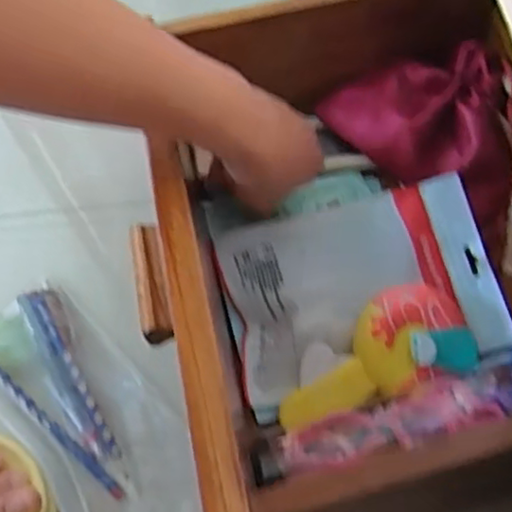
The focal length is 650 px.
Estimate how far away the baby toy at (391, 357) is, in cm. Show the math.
Endpoints: (279, 408), (475, 340)
Actual size ≈ 13.0 cm
Apparent size = √((475 - 279)² + (408 - 340)²) = 207 px
Depth = focal length × actual size / apparent size = 650 × 13.0 / 207 = 40.8 cm
